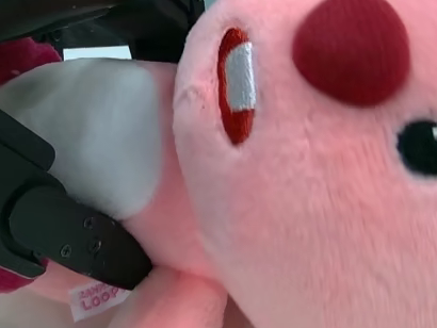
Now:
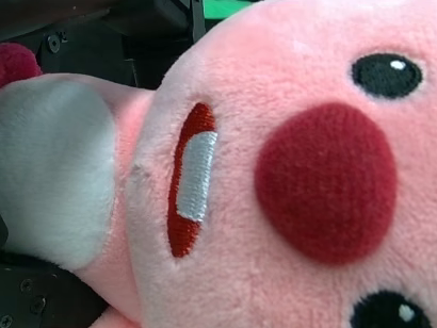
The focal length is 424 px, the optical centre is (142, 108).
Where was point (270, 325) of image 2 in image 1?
moved
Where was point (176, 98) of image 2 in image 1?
moved
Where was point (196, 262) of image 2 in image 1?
moved
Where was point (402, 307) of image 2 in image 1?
moved
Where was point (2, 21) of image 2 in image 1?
on the gripper
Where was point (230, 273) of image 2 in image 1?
moved
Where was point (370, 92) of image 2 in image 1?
moved
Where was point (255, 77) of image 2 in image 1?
moved
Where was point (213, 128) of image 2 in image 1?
moved
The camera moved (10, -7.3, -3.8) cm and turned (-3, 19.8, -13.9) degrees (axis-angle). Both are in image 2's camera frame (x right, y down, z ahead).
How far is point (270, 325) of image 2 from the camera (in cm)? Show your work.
Same point in image 1: it moved, so can't triangulate
Depth by eye ≈ 6.2 cm
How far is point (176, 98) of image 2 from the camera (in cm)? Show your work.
Same point in image 1: it moved, so can't triangulate
Depth by eye ≈ 8.0 cm
